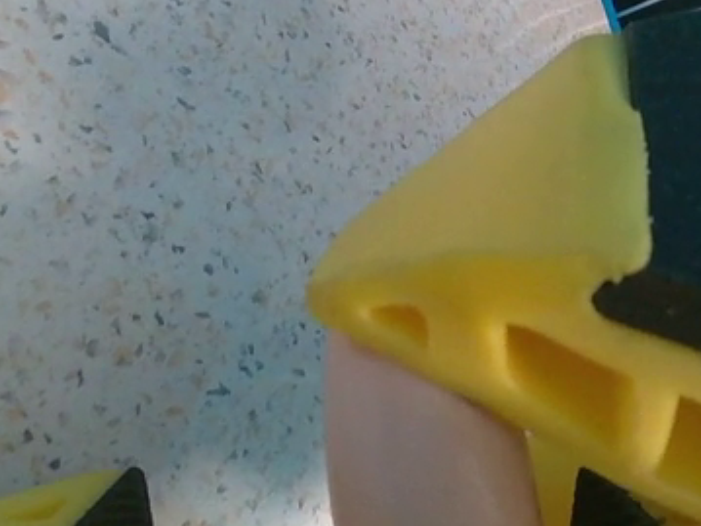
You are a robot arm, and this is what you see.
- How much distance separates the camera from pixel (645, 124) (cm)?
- Around 6.1 centimetres.
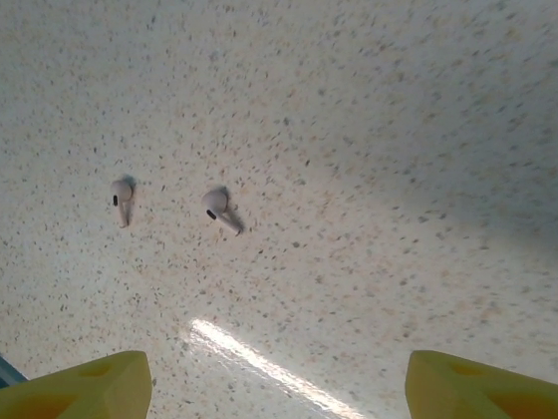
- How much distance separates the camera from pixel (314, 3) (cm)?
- Around 23.9 centimetres.
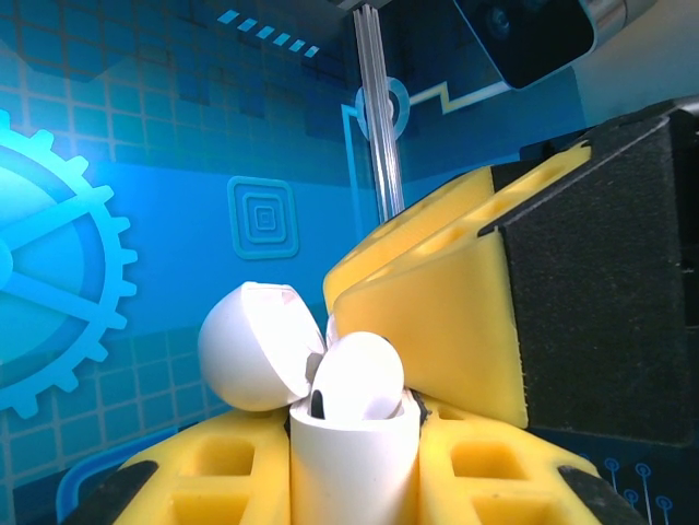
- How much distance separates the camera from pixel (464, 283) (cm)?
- Around 7.2 centimetres.
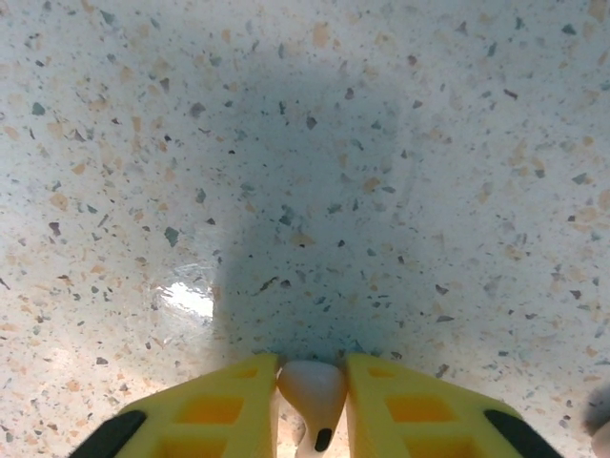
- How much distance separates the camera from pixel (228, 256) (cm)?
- Around 8.6 centimetres.
